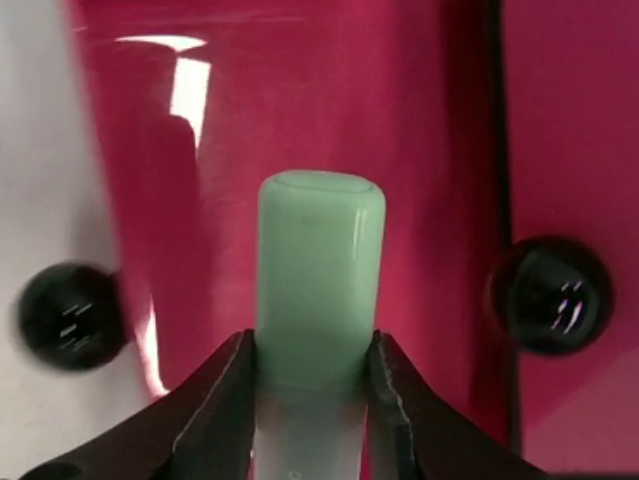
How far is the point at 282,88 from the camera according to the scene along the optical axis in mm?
193

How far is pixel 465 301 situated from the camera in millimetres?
241

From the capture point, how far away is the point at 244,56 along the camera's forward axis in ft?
0.604

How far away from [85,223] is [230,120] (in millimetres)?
93

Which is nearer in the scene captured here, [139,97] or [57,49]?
[139,97]

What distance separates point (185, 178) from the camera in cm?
18.7

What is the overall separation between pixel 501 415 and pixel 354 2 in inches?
5.85

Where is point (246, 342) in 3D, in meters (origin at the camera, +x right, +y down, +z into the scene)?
(-0.014, 0.020, 0.133)

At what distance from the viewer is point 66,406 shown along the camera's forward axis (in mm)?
263

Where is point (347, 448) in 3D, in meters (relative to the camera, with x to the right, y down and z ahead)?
(0.006, 0.044, 0.140)

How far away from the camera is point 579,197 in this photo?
0.165m

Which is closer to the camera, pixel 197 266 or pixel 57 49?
pixel 197 266

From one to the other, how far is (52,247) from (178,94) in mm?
102

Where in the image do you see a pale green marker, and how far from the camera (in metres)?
(320, 363), 0.132 metres

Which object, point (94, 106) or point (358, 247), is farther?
point (94, 106)

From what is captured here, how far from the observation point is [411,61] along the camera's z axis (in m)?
0.205

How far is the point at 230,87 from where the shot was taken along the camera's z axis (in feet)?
0.608

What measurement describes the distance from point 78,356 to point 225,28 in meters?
0.093
